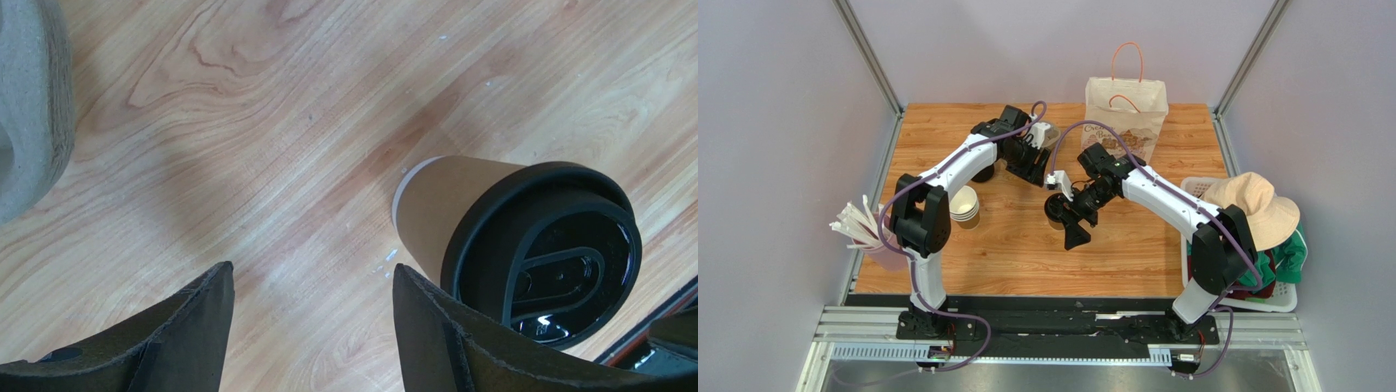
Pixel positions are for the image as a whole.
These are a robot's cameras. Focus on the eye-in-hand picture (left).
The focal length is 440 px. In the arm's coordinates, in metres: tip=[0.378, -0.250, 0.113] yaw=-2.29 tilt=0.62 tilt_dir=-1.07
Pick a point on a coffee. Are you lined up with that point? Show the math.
Coffee: at (443, 213)
Spot straight below the gripper: (271, 203)
Gap right in the picture: about 0.064 m
Gap up in the picture: about 0.010 m (as if seen from straight overhead; perspective puts the point's pixel below the landing spot)
Picture right, in the arm's axes = (cos(yaw), sin(yaw)) = (cos(-2.29), sin(-2.29)) = (-0.659, -0.752)
Picture up, in the arm's axes = (-sin(yaw), cos(yaw)) = (0.752, -0.659)
Move = gap right * picture right + gap up * picture up = 0.064 * (-0.659, -0.752) + 0.010 * (0.752, -0.659) = (-0.035, -0.055) m
New position = tip + move = (0.378, -0.250) + (-0.035, -0.055) = (0.343, -0.305) m
Distance to move = sqrt((-0.035)^2 + (-0.055)^2) = 0.065 m
Lined up (within 0.02 m)? 0.065 >= 0.02, so no
